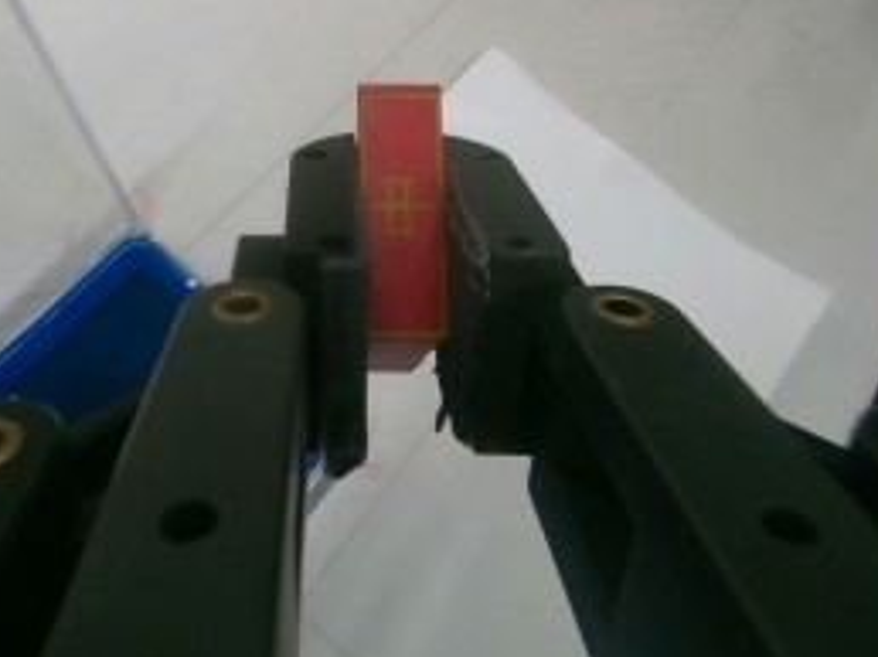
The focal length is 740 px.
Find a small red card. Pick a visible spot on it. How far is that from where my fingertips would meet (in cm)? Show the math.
Where the fingertips would meet: pixel (373, 237), depth ≈ 10.8 cm
Small red card: pixel (403, 209), depth ≈ 10.4 cm
Ahead = object depth - fingertip depth = 10.4 - 10.8 = -0.4 cm
Right of the fingertips ≈ 0.4 cm
Down from the fingertips ≈ -0.4 cm
Total distance = √(ahead² + right² + down²) = √((-0.4)² + 0.4² + (-0.4)²) = 0.7 cm
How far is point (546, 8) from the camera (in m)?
0.296
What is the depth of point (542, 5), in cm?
29.6
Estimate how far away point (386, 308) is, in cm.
10.2
